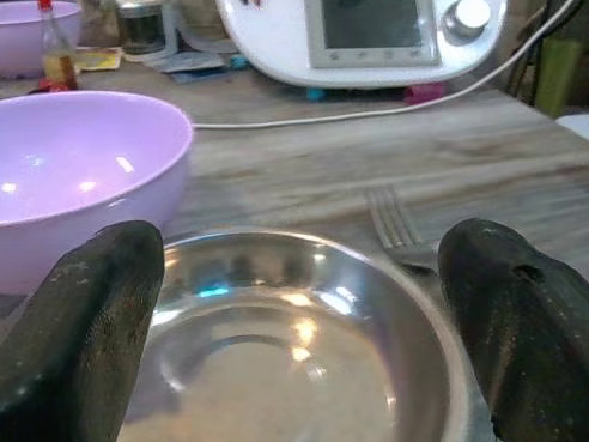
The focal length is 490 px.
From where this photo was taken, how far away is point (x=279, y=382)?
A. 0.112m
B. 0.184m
B.
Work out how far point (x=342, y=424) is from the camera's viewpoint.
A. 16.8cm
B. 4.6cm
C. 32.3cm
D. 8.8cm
A.
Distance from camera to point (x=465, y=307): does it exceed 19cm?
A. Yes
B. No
B.
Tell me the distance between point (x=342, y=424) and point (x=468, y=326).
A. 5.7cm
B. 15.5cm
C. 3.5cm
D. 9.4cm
D.
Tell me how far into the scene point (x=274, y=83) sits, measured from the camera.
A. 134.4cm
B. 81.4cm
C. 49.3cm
C.
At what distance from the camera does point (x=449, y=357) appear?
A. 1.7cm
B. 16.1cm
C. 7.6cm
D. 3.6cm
B.
